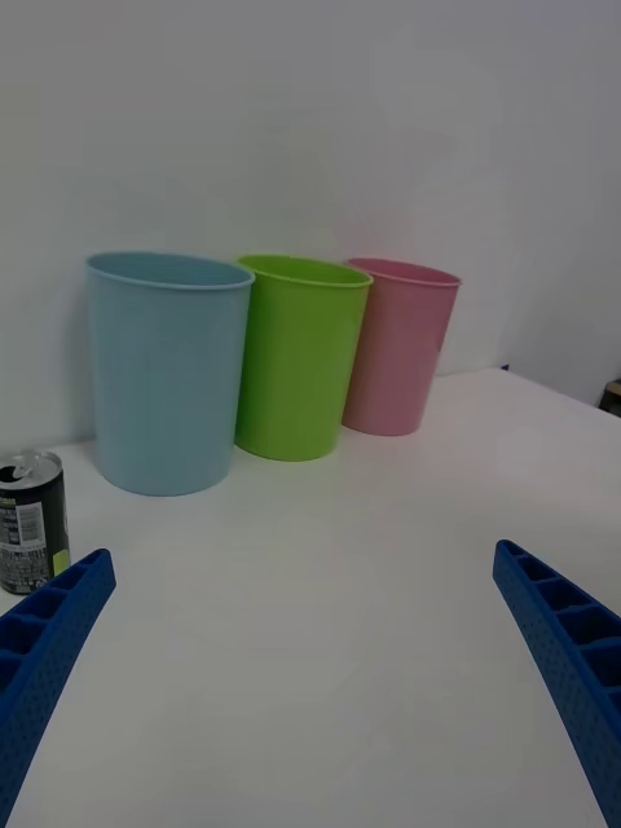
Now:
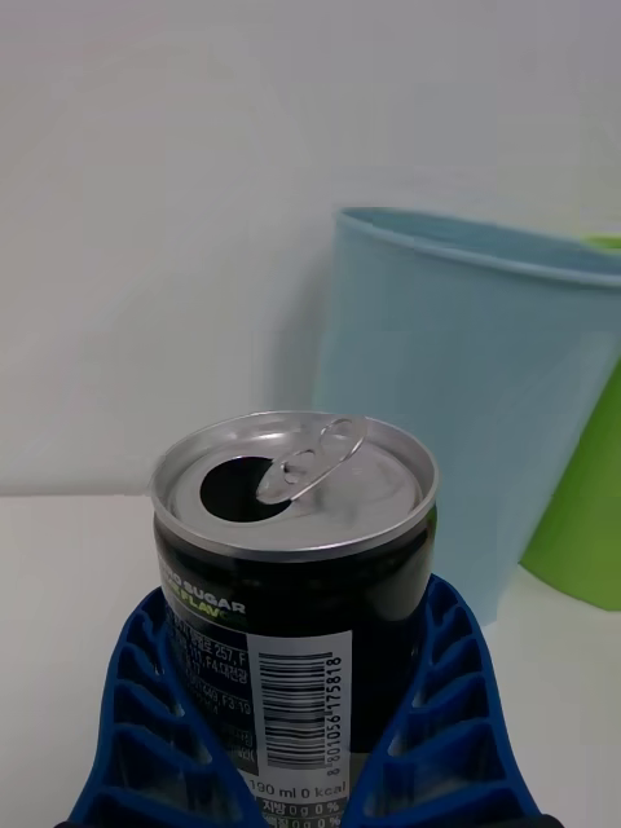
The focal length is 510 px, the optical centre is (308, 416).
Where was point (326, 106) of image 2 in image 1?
[65, 198]
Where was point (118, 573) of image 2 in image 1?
out of view
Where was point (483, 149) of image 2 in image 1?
[167, 214]
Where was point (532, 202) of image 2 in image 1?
[205, 241]
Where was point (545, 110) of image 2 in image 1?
[198, 191]
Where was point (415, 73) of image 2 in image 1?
[117, 177]
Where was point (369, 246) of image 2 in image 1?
[103, 282]
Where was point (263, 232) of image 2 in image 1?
[38, 273]
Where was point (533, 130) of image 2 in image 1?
[194, 202]
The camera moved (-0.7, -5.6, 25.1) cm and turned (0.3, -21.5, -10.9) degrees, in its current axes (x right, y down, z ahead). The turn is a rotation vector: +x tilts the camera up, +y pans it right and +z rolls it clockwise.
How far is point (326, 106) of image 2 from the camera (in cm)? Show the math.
Match in image 1: (65, 198)
Lens distortion: small
Without the rotation = (65, 198) rotated by (-0.3, 21.5, 10.9) degrees = (312, 198)
Shift in y = 198 - 106 = 92 px
Pixels from centre = 198 - 416 = -218 px
Depth = (focal length × move down - pixels from centre × move ahead) / shift = (510 × (-5.6) - (-218) × 25.1) / 92 = (-2856 - (-5471.8)) / 92 = 2615.8 / 92 = 28.4 cm
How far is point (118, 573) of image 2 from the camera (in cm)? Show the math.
Match in image 1: out of view, so can't triangulate
Depth by eye ≈ 31.8 cm
